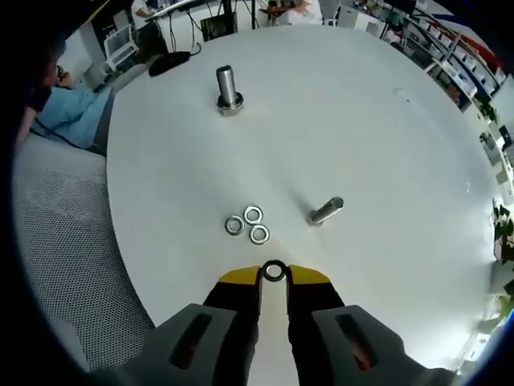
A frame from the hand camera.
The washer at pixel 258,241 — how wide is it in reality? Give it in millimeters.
~20 millimeters.
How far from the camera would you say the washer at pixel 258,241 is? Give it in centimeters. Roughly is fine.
~16 centimeters.
